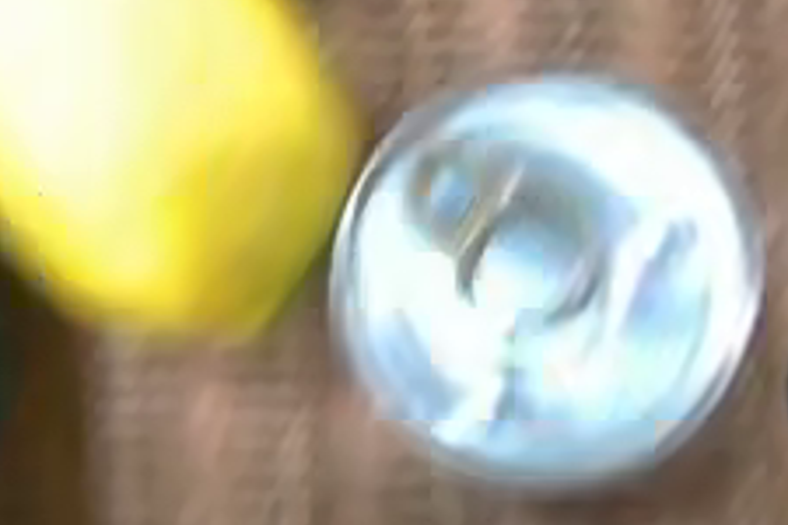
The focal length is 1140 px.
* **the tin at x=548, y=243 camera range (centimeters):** 18.4
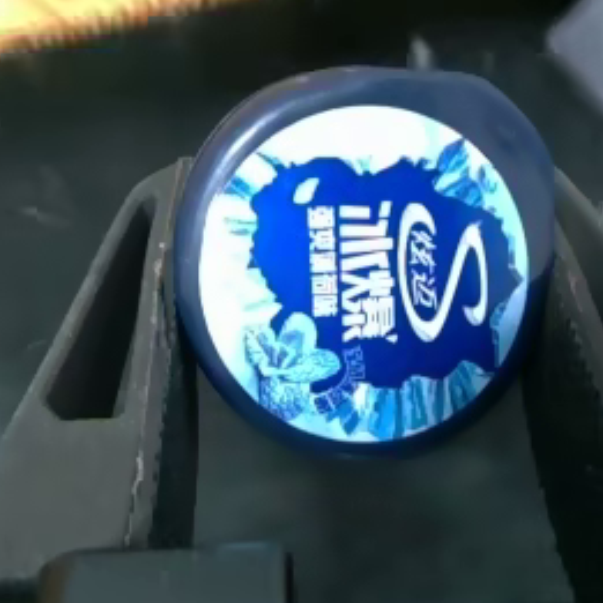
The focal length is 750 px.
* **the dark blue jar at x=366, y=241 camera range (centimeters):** 8.9
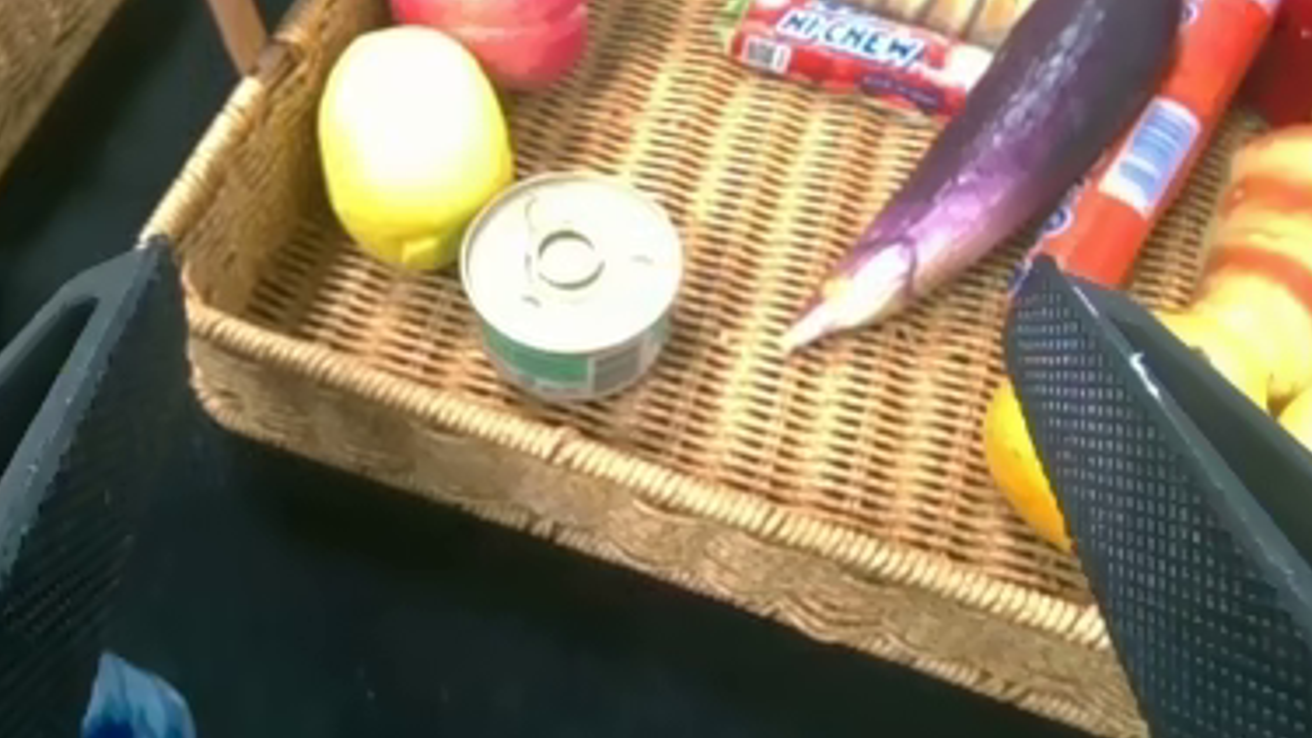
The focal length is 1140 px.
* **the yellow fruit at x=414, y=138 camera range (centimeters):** 35.2
